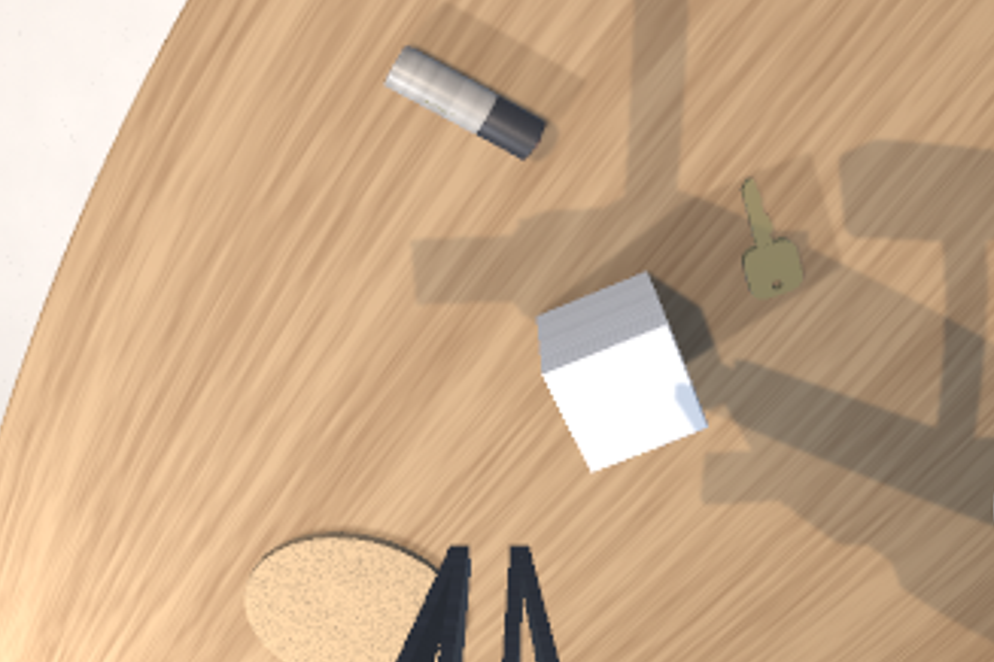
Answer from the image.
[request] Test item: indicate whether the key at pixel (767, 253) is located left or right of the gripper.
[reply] Looks like right.
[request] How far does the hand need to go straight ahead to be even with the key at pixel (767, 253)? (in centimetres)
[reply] About 16.6 centimetres.
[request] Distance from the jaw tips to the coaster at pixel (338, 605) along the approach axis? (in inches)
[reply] I'd say 6.3 inches.
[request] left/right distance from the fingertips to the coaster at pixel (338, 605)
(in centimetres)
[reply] For the coaster at pixel (338, 605): 8.2 centimetres to the left.
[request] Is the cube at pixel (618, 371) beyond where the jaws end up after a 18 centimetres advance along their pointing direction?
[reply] nope
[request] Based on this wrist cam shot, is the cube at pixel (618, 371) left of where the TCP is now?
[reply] nope
